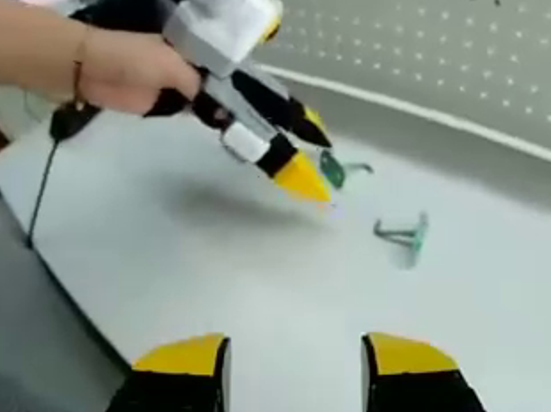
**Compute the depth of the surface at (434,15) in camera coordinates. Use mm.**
315 millimeters

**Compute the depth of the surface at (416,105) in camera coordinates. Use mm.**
403 millimeters

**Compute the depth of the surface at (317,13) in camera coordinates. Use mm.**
405 millimeters

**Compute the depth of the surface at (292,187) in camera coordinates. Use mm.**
278 millimeters

